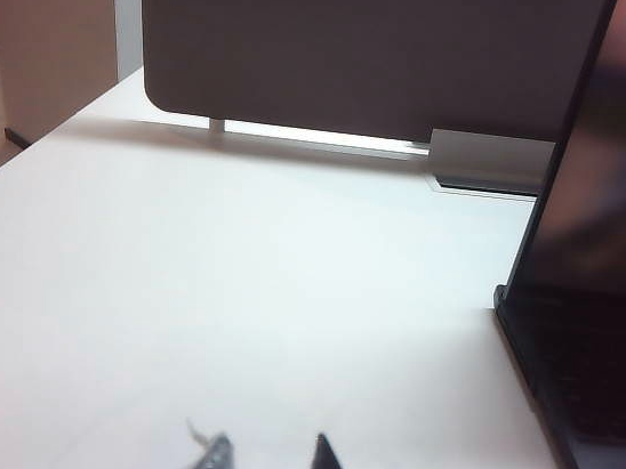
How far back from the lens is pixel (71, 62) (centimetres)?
203
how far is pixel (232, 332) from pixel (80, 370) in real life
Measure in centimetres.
10
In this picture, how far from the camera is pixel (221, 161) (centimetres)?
67
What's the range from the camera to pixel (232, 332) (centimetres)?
37
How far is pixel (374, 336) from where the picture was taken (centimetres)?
38
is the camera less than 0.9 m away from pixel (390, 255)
yep
